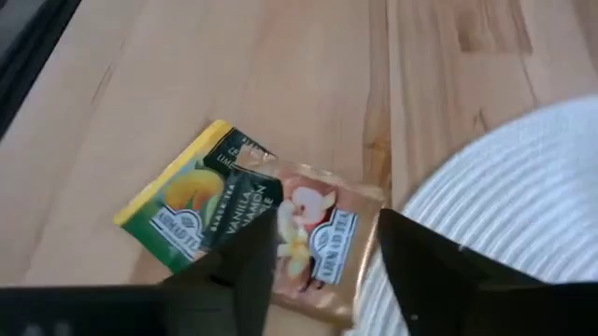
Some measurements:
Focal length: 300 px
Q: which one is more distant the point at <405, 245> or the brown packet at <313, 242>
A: The brown packet at <313, 242> sits farther back.
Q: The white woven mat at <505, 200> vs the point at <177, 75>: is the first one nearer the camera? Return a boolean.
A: true
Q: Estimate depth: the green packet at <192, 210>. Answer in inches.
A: Around 5.9 in.
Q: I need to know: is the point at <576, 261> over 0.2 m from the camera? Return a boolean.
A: false
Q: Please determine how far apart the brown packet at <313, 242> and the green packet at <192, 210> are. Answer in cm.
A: Around 6.3 cm, point to point.
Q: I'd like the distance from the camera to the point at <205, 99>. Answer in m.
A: 0.180 m from the camera.
